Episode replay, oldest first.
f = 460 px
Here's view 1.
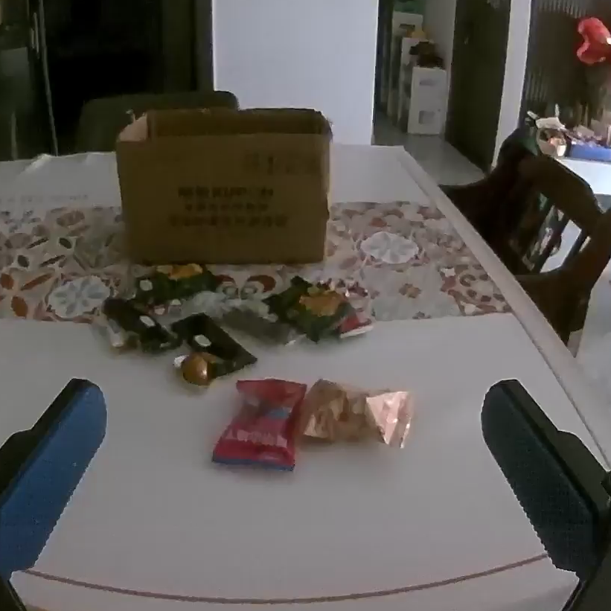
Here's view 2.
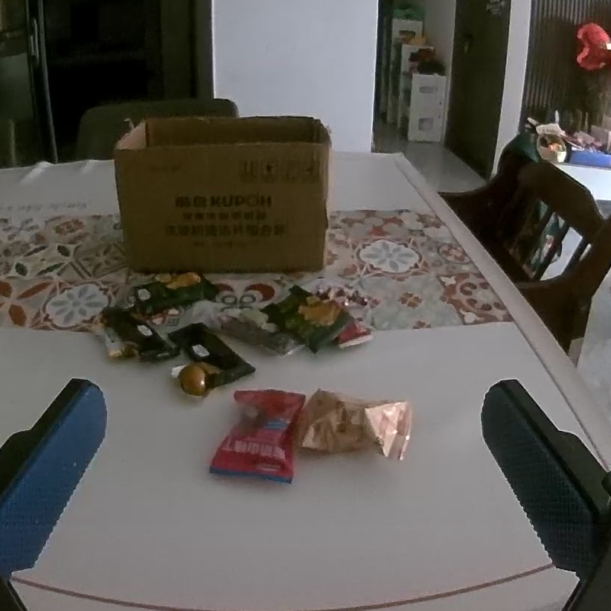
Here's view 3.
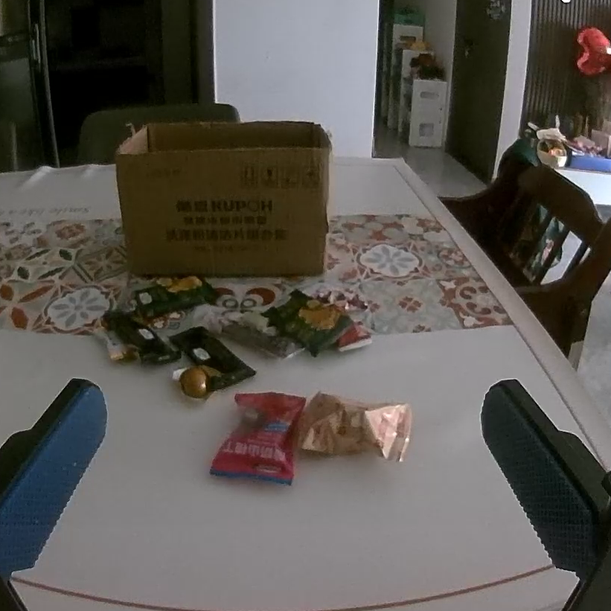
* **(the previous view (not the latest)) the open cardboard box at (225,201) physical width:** 22.7 centimeters
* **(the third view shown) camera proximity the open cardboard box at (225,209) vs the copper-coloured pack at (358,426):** The copper-coloured pack
